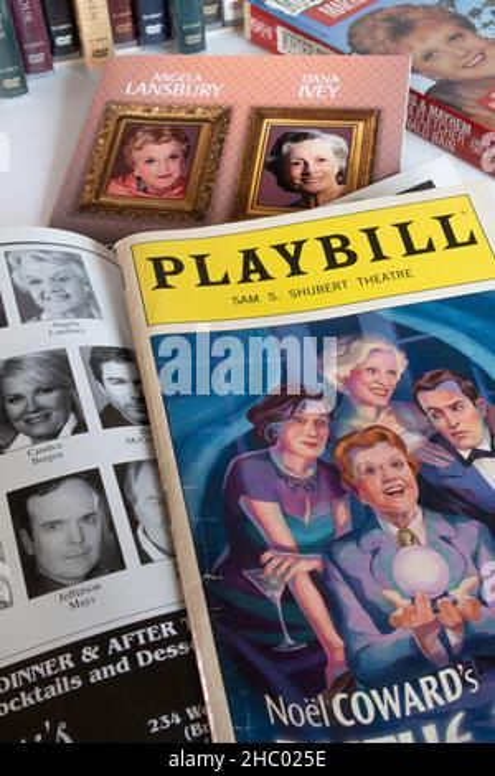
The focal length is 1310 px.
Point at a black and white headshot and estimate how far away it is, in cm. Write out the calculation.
Position in the image: (65, 532)
Opposite edges: (63, 477), (65, 586)
Apparent size = √((65 − 63)² + (586 − 477)²) = 109 px
Real size ≈ 3.8 cm
Distance from the camera = focal length × real size ÷ apparent size = 1310 × 3.8 ÷ 109 = 45.7 cm
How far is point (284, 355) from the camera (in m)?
0.49
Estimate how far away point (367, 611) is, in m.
0.44
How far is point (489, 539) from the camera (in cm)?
45.3
